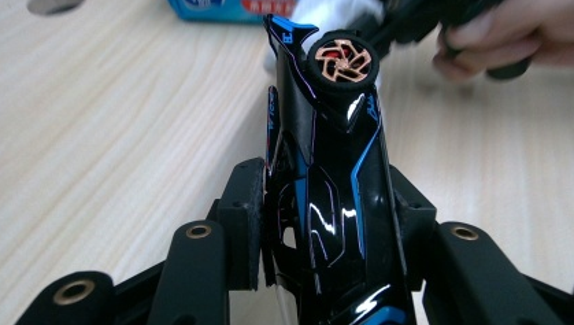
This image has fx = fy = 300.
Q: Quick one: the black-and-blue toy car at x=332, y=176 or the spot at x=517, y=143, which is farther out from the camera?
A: the spot at x=517, y=143
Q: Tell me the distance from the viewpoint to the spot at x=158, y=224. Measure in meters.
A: ~0.166 m
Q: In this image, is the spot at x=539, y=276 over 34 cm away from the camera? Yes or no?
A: no
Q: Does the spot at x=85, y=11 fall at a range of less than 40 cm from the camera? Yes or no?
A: yes
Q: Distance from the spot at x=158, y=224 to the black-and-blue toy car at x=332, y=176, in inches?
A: ~5.1 in
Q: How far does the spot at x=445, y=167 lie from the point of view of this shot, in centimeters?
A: ~19.4 cm
